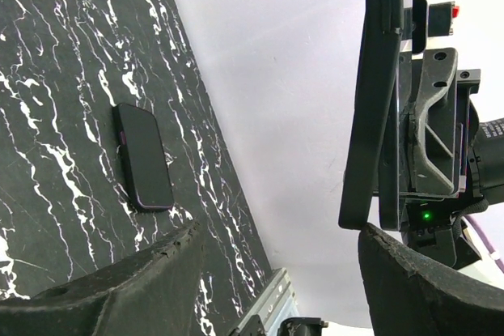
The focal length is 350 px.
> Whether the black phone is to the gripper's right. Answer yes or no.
no
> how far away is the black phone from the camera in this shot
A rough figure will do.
475mm
